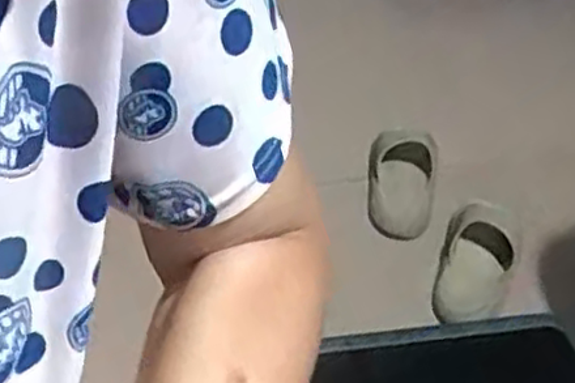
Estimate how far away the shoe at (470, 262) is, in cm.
124.7
